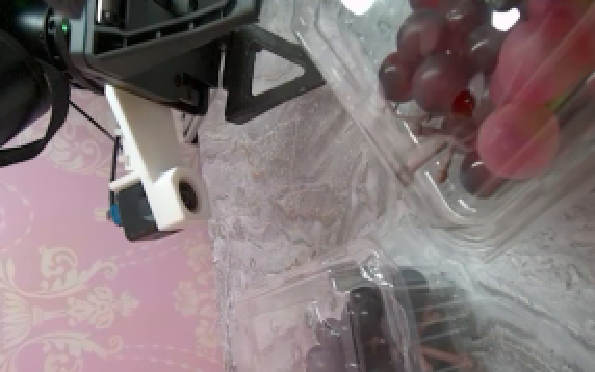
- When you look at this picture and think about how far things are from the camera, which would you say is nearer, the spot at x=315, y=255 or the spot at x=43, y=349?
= spot at x=315, y=255
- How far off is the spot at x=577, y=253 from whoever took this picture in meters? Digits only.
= 0.160
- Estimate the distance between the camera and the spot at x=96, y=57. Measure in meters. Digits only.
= 0.178
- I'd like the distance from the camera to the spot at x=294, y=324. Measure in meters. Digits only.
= 0.360
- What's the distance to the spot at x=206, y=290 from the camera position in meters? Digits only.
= 0.638
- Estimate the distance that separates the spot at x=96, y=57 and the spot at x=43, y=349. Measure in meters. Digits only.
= 0.496
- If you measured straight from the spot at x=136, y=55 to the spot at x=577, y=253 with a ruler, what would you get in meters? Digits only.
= 0.196
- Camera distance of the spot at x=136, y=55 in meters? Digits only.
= 0.182
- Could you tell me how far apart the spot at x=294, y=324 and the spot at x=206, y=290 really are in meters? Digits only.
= 0.316
